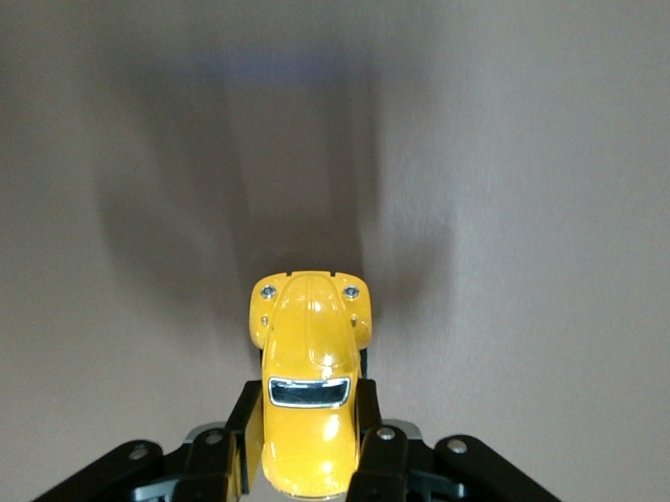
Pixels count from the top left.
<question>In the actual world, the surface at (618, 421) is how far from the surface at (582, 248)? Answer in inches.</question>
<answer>approx 3.3 inches</answer>
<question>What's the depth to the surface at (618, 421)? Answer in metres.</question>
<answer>Close to 0.174 metres.</answer>
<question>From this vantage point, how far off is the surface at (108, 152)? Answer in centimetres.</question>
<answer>It's 14.9 centimetres away.</answer>
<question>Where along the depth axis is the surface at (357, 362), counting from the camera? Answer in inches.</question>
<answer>5.7 inches from the camera.</answer>
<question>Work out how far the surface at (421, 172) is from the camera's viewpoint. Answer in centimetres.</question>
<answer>Close to 14.7 centimetres.</answer>
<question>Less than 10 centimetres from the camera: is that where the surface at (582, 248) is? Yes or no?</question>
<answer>No.</answer>
